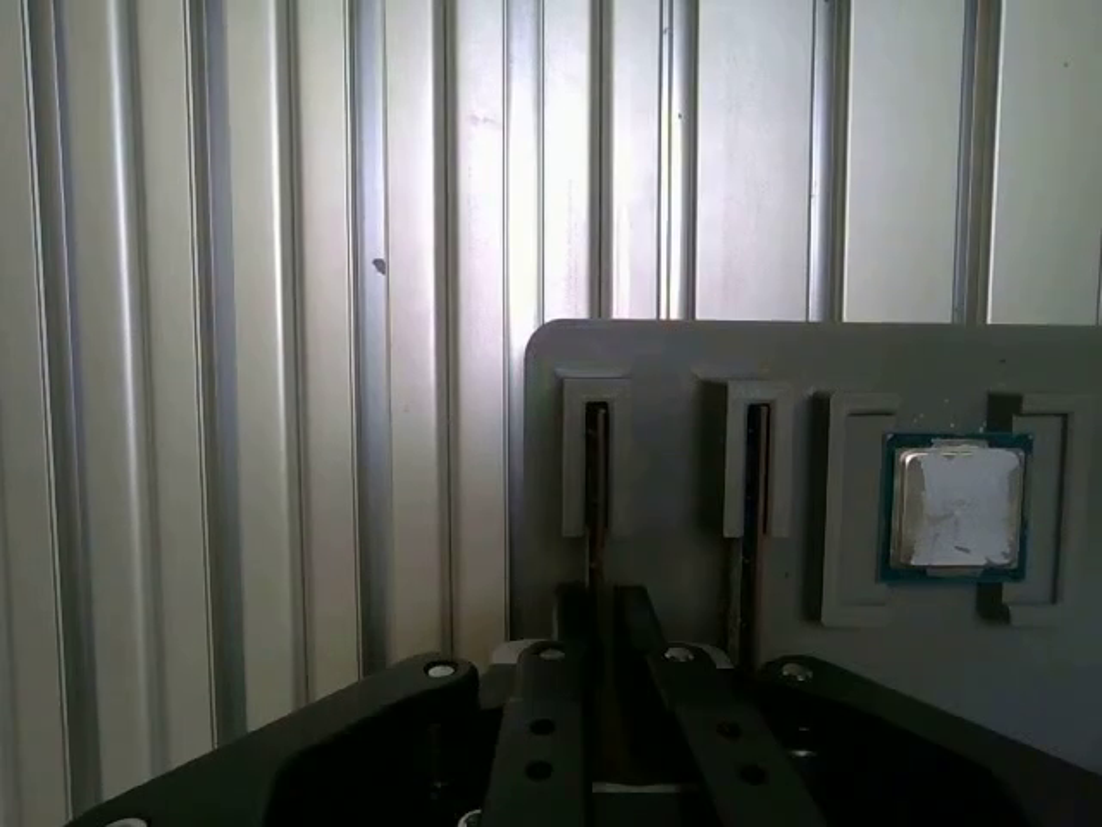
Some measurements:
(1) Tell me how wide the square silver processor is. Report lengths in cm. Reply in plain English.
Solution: My estimate is 3.2 centimetres.
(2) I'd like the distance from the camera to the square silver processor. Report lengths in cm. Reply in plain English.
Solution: About 16.2 centimetres.
